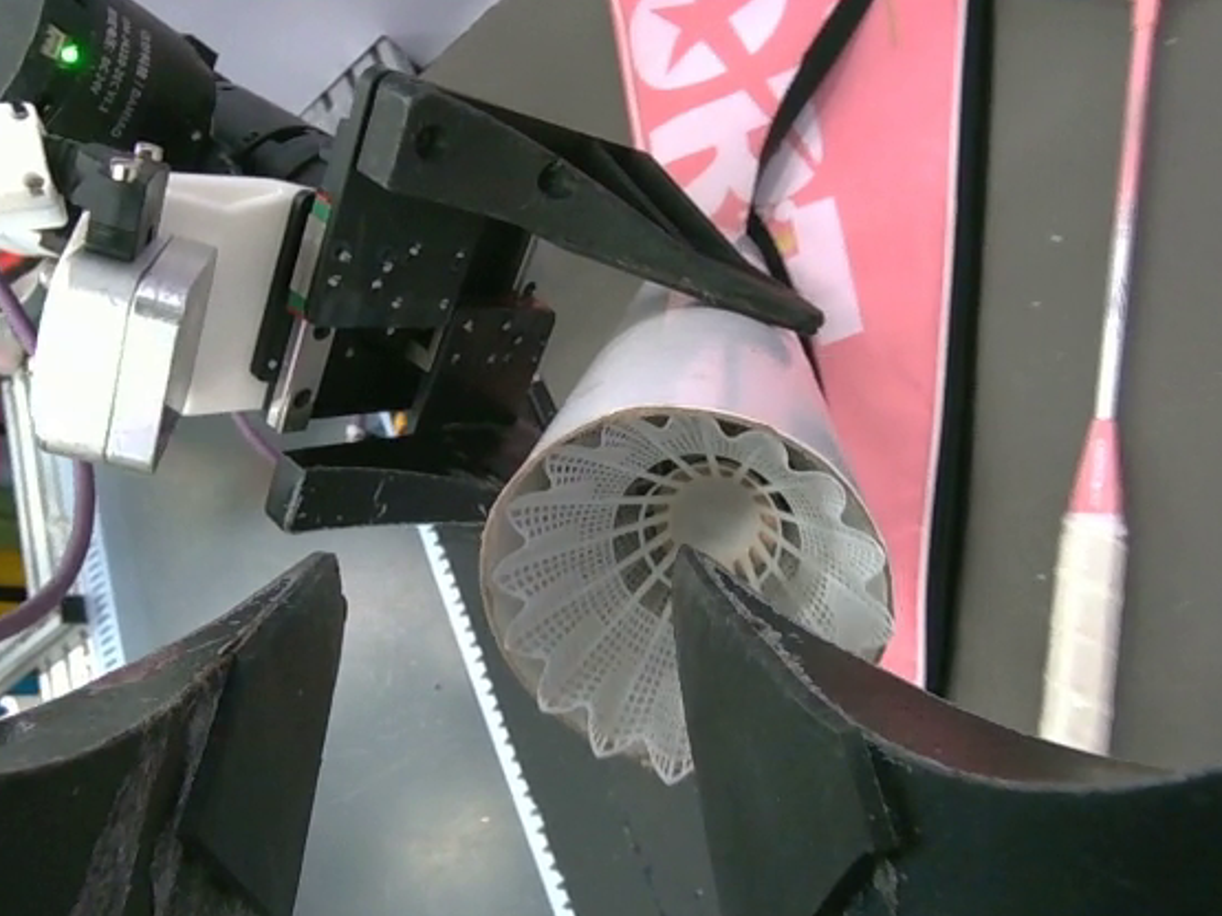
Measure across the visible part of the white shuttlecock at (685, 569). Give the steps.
True span ≈ 6.5 cm
Edges: (519, 673), (837, 476)
Apparent span = √((837 − 519)² + (673 − 476)²) = 374 px
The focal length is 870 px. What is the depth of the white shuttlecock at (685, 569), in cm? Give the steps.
Distance = focal length × true span / apparent span = 870 × 6.5 / 374 = 15.1 cm
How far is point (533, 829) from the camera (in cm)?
52.0
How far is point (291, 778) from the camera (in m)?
0.113
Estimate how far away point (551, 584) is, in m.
0.162
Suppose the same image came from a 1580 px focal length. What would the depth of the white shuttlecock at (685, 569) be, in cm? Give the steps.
Distance = focal length × true span / apparent span = 1580 × 6.5 / 374 = 27.5 cm
